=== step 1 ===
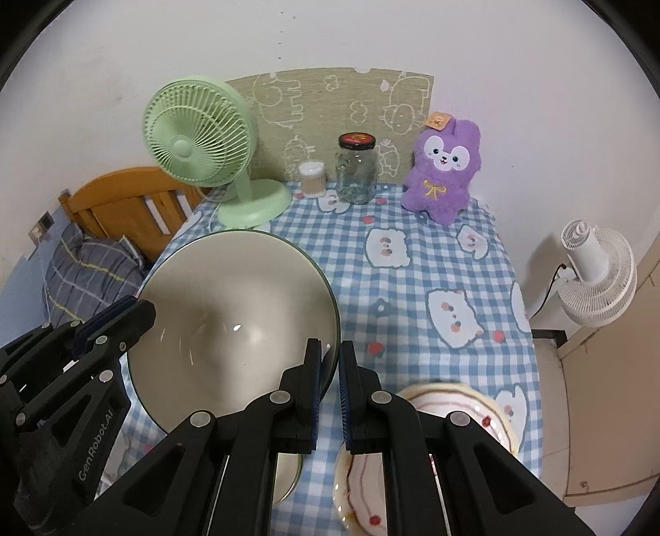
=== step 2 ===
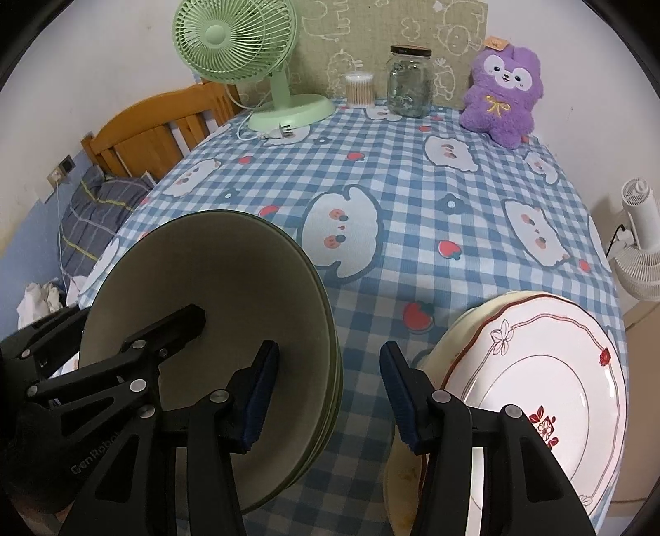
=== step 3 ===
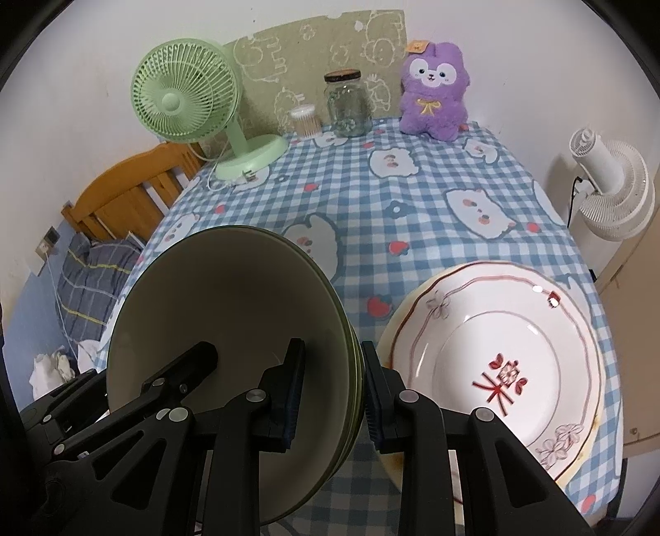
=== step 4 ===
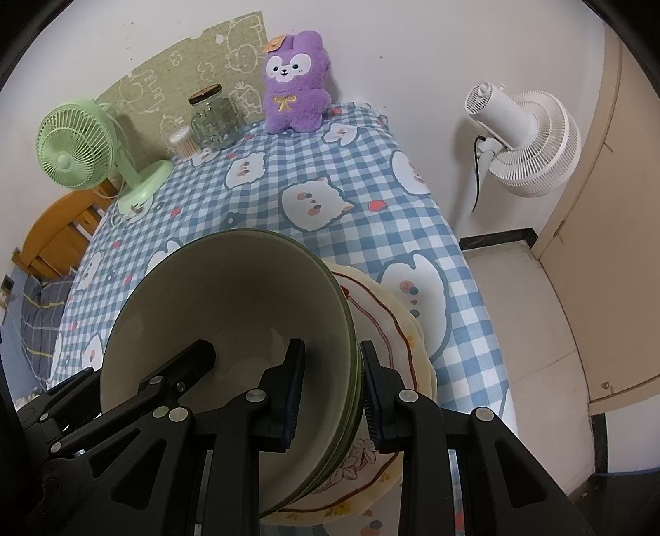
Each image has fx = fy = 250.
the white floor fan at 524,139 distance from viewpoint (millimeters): 353
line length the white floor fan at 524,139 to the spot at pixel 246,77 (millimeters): 610
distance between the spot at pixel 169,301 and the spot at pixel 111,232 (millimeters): 483
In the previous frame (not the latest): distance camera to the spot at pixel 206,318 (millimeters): 138
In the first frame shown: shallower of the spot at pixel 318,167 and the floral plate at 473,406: floral plate at 473,406
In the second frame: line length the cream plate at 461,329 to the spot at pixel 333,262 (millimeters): 120
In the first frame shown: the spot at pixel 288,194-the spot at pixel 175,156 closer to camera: spot at pixel 175,156
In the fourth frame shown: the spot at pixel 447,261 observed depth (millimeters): 233
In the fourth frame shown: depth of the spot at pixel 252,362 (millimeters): 139
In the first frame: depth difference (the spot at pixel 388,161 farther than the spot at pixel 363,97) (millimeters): 108
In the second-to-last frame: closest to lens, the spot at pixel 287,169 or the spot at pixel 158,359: spot at pixel 158,359
